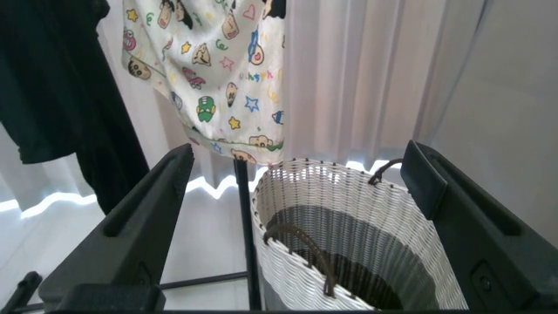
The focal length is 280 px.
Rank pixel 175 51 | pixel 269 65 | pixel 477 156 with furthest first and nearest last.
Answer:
pixel 477 156 > pixel 175 51 > pixel 269 65

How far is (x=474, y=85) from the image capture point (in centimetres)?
115.0

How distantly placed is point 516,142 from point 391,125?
1.830ft

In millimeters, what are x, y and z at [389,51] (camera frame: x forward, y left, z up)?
(1235, -493, 461)

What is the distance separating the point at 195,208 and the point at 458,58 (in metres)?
1.325

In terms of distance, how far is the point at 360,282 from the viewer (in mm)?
789

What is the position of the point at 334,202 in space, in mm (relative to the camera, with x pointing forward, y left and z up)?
(793, -161, -129)

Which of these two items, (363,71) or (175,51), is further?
(363,71)

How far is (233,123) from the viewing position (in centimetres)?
48.3

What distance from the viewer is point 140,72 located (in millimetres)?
581

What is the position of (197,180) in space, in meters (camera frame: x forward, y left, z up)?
(1.376, 0.388, -0.114)

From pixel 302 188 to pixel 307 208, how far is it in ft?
0.237

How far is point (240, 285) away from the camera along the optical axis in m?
0.905

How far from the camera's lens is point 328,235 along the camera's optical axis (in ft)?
2.764

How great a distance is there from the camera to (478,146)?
114.3cm

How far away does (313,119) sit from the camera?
143.1 centimetres

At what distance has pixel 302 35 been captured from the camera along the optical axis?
1191 mm

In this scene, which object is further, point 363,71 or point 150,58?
point 363,71

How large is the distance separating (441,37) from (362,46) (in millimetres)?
353

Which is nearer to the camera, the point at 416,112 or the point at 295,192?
the point at 295,192

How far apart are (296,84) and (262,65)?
94.5 cm

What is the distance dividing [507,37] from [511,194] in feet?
1.861

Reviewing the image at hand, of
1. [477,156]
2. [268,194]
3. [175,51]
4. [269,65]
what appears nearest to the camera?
[269,65]
